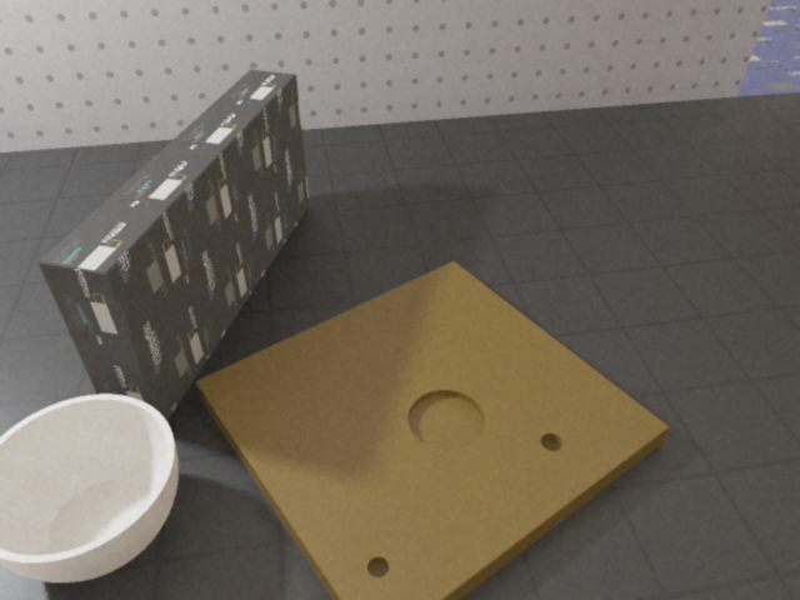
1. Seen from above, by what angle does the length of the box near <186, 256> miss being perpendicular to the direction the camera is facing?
76°
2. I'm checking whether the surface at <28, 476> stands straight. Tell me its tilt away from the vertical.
21°
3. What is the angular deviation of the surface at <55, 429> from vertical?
9°
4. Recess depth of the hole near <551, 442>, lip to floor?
6 millimeters
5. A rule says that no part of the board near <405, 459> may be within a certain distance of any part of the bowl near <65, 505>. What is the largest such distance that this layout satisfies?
32 millimeters
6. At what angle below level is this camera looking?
41°
